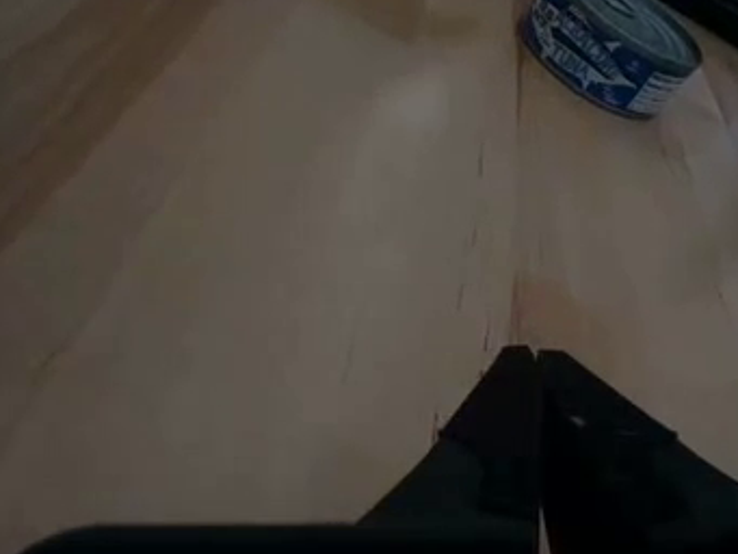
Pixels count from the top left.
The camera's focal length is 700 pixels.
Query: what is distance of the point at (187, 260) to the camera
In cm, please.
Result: About 15.9 centimetres.
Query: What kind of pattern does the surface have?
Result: It has a wood grain with darker streaks and small dark marks.
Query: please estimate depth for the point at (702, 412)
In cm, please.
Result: About 19.2 centimetres.
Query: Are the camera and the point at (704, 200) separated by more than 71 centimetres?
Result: No.
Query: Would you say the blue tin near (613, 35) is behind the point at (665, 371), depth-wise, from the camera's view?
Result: Yes.
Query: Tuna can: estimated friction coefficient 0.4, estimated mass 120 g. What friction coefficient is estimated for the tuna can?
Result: The estimated friction coefficient of the tuna can is 0.4.
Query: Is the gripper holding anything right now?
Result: No, its fingers are together and nothing can be seen held between them.
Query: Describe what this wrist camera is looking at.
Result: The camera looks down at a dimly lit, light wooden surface that is mostly empty. A blue can labelled as tuna sits near the top right, with part of a dark object at the corner beyond it. The black gripper fingers reach in from the bottom right.
